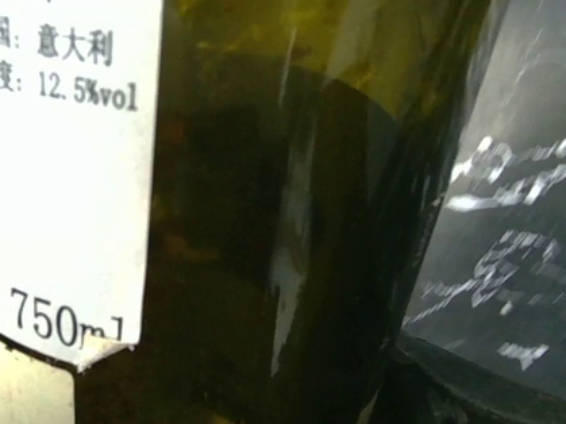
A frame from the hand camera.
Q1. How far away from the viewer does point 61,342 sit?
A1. approximately 58 mm

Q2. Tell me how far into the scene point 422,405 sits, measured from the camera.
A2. approximately 90 mm

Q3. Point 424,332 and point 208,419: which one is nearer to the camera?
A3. point 208,419

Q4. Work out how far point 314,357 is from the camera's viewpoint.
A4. approximately 66 mm

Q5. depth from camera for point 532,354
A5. approximately 271 mm

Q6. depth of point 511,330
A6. approximately 275 mm

